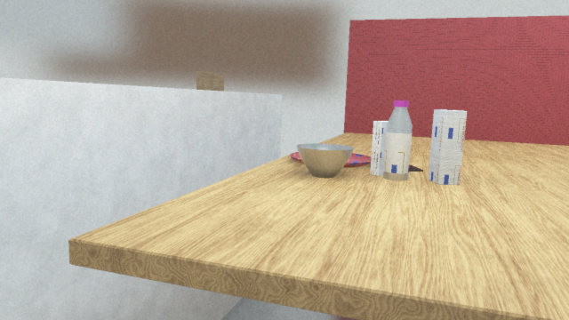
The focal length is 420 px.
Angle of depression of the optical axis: 8°
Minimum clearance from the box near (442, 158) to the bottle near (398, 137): 42mm
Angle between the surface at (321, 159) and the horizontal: 62°
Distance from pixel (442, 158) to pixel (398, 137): 93mm
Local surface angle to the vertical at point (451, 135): 0°
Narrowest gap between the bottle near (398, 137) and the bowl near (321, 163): 66mm
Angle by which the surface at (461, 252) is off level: 0°
